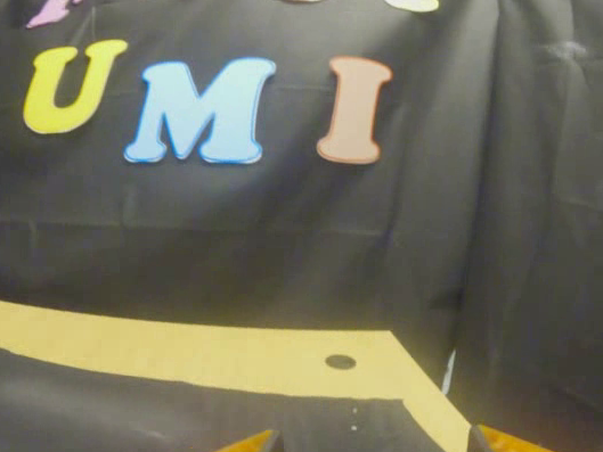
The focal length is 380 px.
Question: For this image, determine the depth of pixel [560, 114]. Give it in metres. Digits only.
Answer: 0.451

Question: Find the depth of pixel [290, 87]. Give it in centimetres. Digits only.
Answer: 73.1

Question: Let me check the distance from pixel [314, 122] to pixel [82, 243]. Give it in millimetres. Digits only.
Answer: 583

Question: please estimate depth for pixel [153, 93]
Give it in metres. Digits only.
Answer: 0.694

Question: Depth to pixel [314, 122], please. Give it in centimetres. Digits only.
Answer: 75.1

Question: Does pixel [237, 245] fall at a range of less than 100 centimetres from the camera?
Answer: Yep

